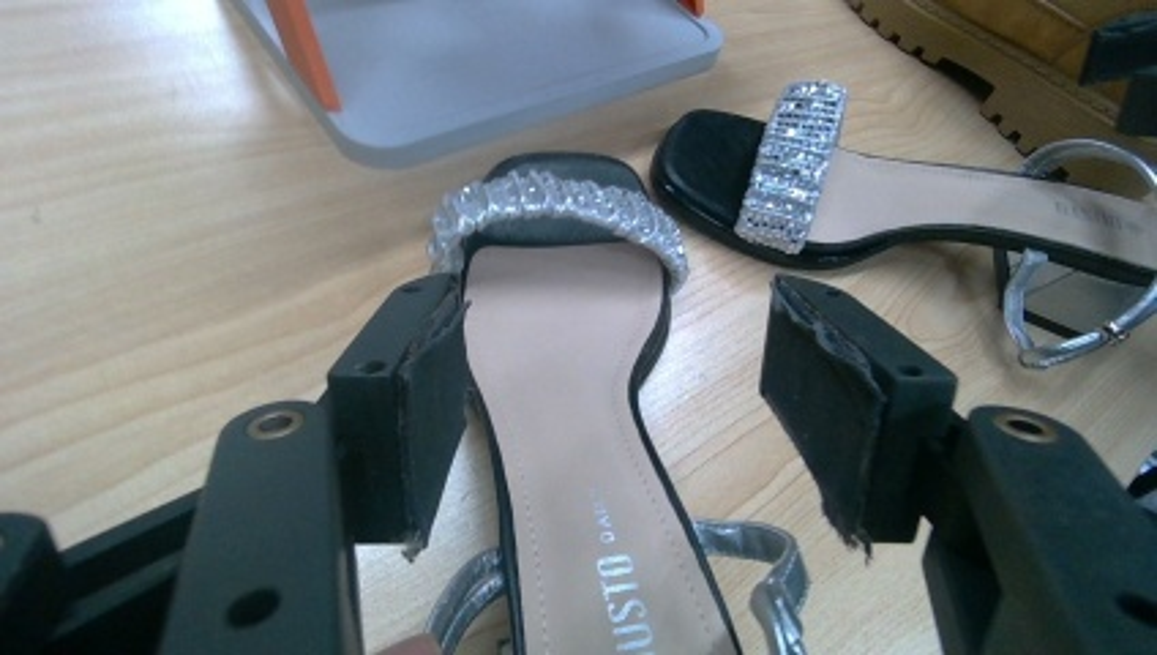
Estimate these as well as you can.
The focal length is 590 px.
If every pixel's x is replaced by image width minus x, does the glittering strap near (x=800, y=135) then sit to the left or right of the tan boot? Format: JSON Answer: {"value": "right"}
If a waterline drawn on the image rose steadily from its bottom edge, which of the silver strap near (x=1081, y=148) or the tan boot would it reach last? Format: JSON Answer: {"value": "the tan boot"}
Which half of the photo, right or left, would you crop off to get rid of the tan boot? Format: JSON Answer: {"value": "right"}
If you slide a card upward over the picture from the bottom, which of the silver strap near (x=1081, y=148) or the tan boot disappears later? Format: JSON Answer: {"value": "the tan boot"}
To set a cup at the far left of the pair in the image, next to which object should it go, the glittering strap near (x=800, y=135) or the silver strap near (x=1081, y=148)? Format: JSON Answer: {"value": "the glittering strap"}
